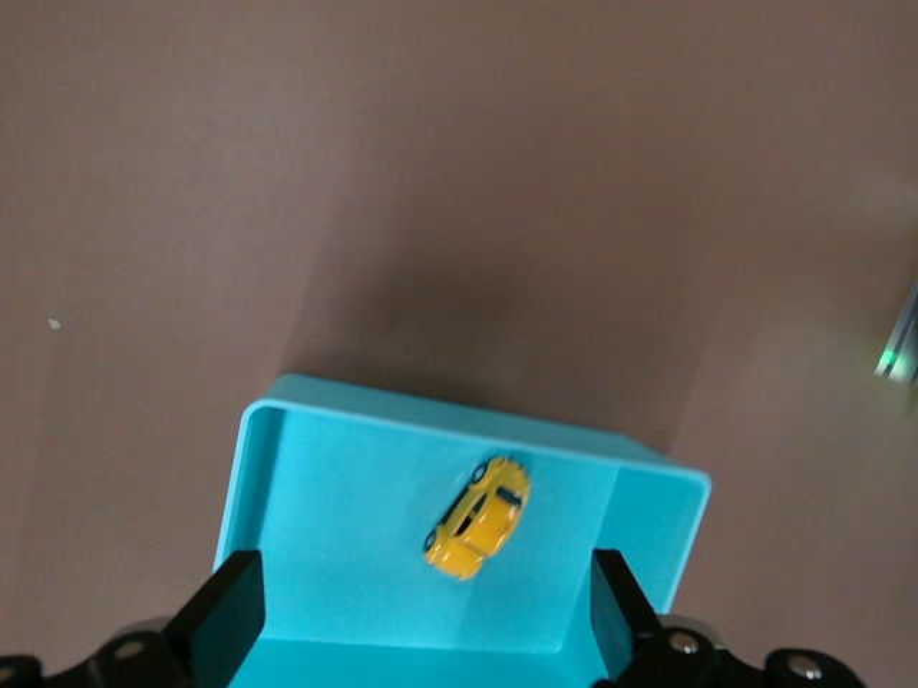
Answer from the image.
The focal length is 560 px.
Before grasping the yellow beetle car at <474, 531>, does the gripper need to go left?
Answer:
nope
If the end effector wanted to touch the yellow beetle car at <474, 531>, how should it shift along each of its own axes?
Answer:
right: 1.8 cm, down: 9.9 cm and forward: 25.4 cm
